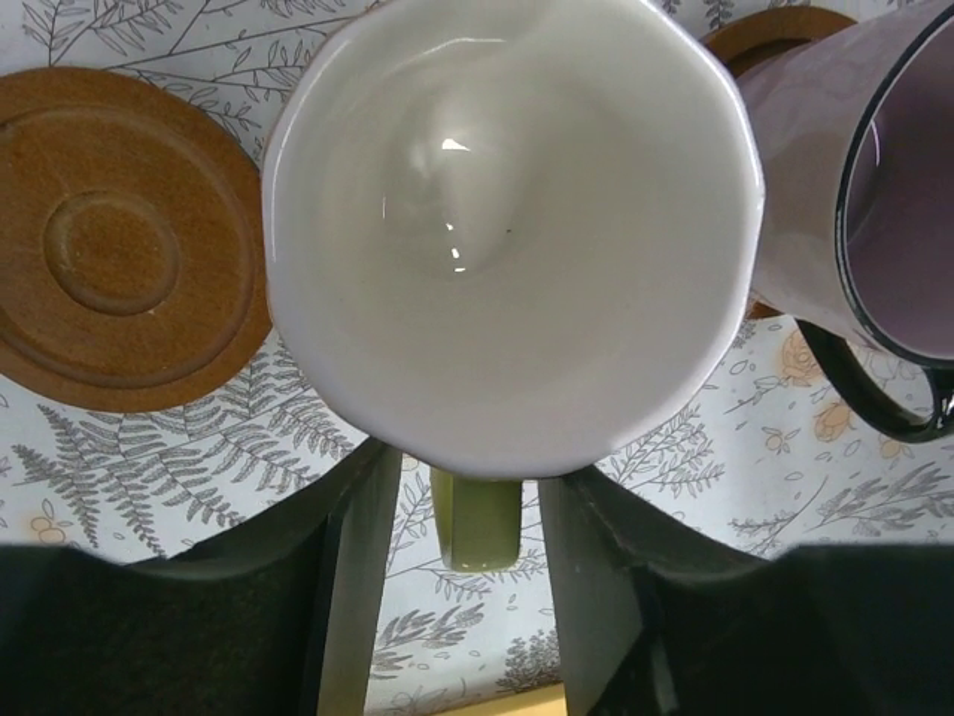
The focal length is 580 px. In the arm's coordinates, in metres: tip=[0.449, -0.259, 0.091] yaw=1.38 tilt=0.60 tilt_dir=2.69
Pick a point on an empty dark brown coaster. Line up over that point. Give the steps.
Empty dark brown coaster: at (112, 239)
Spot straight below the gripper: (465, 438)
Gap right in the image ≈ -0.105 m
Gap up in the image ≈ 0.045 m
Image right, in the arm's axes = (cos(yaw), sin(yaw)) = (cos(1.38), sin(1.38)) = (0.190, 0.982)
Image up, in the arm's axes = (-sin(yaw), cos(yaw)) = (-0.982, 0.190)
Move = gap right * image right + gap up * image up = -0.105 * (0.190, 0.982) + 0.045 * (-0.982, 0.190) = (-0.064, -0.095) m
Goal = tip + move = (0.449, -0.259) + (-0.064, -0.095) = (0.385, -0.354) m
Length of the move = sqrt((-0.064)^2 + (-0.095)^2) = 0.115 m
Lined up to begin with (within 0.02 m)? 0.115 >= 0.02, so no
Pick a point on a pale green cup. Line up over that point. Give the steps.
Pale green cup: at (507, 224)
Spot straight below the gripper: (465, 438)
Gap right in the image ≈ 0.005 m
Gap up in the image ≈ 0.055 m
Image right, in the arm's axes = (cos(yaw), sin(yaw)) = (cos(1.38), sin(1.38)) = (0.190, 0.982)
Image up, in the arm's axes = (-sin(yaw), cos(yaw)) = (-0.982, 0.190)
Move = gap right * image right + gap up * image up = 0.005 * (0.190, 0.982) + 0.055 * (-0.982, 0.190) = (-0.053, 0.015) m
Goal = tip + move = (0.449, -0.259) + (-0.053, 0.015) = (0.396, -0.244) m
Length of the move = sqrt((-0.053)^2 + 0.015^2) = 0.055 m
Lined up to begin with (within 0.02 m)? 0.055 >= 0.02, so no
